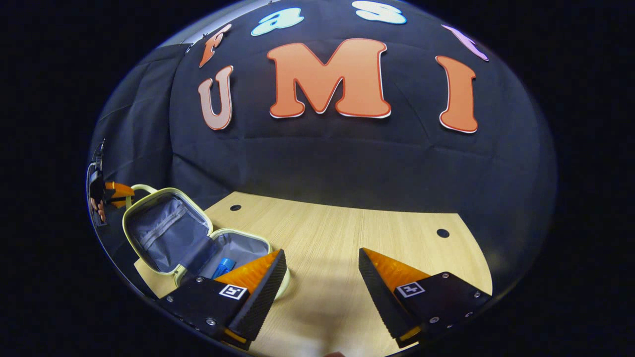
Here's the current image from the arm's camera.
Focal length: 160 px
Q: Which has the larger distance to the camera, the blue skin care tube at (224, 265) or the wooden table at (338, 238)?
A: the wooden table
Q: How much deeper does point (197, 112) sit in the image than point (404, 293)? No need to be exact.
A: 0.42 meters
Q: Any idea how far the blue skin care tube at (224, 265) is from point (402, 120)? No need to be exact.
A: 0.62 meters
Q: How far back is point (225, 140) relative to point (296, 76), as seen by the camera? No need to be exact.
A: 0.21 meters
